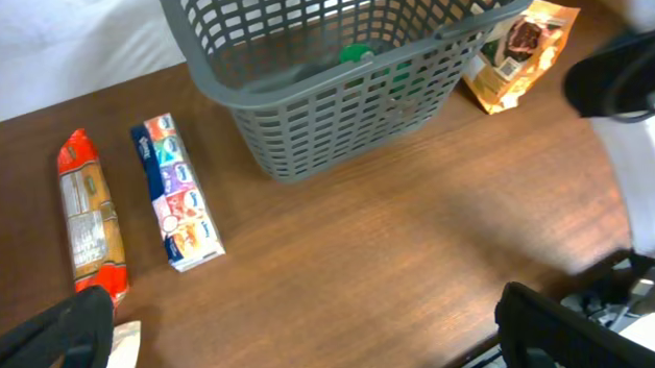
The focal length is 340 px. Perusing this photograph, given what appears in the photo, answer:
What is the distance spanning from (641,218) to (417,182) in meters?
0.30

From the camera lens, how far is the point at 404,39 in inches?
26.00

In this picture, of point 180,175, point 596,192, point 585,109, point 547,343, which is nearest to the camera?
point 547,343

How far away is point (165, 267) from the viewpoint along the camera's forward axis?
0.53 m

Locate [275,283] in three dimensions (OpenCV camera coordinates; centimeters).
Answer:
(-8.0, 15.2, 52.1)

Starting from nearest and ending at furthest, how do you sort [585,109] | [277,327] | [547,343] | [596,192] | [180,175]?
[547,343], [585,109], [277,327], [180,175], [596,192]

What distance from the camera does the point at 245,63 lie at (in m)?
0.62

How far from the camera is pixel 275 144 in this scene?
0.44m

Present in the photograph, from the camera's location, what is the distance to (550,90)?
712mm

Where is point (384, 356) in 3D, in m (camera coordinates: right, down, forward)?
(0.081, 0.244, 0.478)

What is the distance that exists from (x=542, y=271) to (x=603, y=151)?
294 mm

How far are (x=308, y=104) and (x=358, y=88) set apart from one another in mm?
65

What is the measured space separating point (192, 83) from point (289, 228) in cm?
38.2

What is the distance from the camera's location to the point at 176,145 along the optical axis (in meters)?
0.56

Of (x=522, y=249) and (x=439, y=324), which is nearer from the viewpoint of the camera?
(x=439, y=324)

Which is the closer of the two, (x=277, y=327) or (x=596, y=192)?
(x=277, y=327)

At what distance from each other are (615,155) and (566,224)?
0.793 ft

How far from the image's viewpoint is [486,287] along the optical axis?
20.62 inches

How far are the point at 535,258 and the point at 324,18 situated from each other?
555 millimetres

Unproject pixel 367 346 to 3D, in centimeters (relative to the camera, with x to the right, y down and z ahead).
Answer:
(5.7, 23.3, 48.3)

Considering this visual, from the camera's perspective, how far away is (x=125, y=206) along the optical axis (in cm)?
57.2

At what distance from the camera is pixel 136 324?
7.0cm
